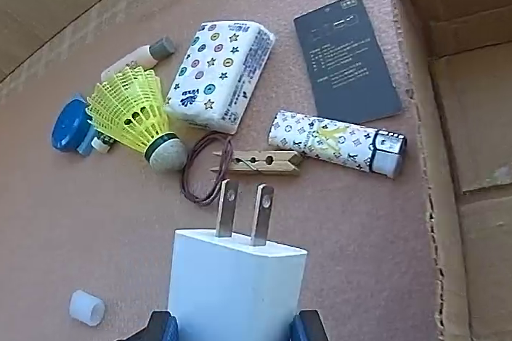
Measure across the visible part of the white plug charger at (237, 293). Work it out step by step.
Real size ≈ 3.6 cm
Edge pixels: (170, 285), (298, 302)
Size in pixels = √((298 - 170)² + (302 - 285)²) = 129 px
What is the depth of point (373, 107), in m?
0.237
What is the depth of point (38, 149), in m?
0.443
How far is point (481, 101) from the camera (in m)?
0.197
